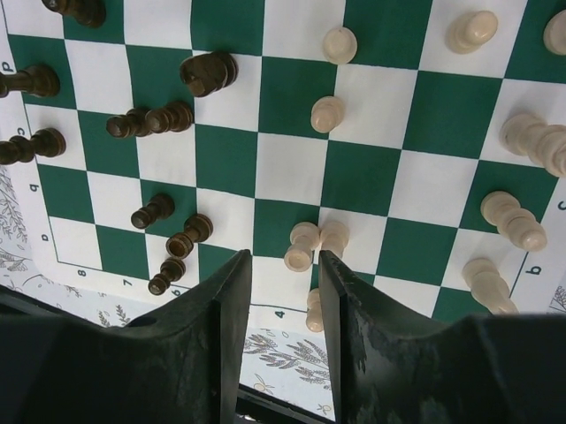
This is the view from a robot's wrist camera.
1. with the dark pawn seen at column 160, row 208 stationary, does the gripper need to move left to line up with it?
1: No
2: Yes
2
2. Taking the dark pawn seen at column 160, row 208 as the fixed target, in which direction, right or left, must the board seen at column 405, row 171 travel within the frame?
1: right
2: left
2
